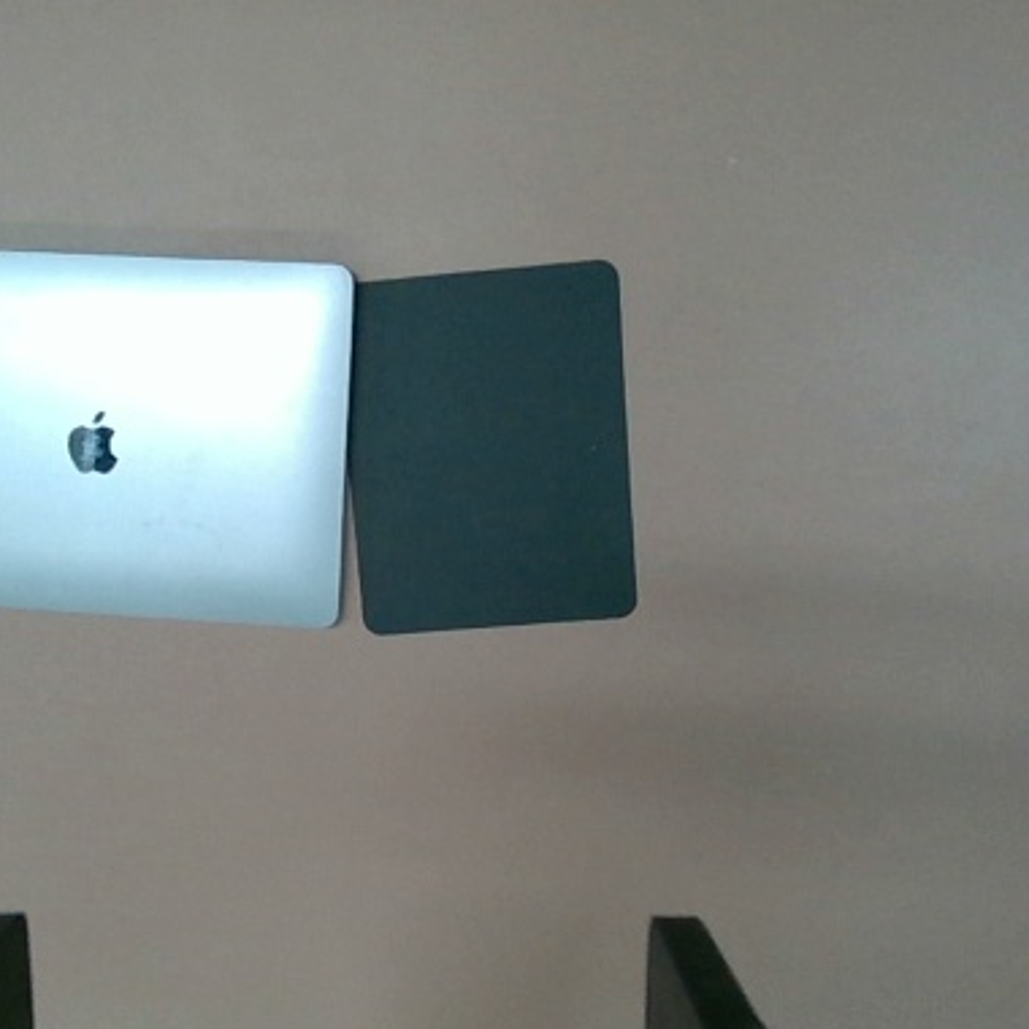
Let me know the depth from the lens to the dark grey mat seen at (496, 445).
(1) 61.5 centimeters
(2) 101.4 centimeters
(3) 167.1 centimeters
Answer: (1) 61.5 centimeters
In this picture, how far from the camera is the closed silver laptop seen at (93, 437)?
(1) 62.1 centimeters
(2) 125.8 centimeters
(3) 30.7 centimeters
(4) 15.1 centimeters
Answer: (1) 62.1 centimeters
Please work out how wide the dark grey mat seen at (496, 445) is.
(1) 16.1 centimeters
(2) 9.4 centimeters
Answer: (1) 16.1 centimeters
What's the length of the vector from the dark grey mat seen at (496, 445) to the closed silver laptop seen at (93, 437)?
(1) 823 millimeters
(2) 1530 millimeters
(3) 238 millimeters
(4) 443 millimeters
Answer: (3) 238 millimeters
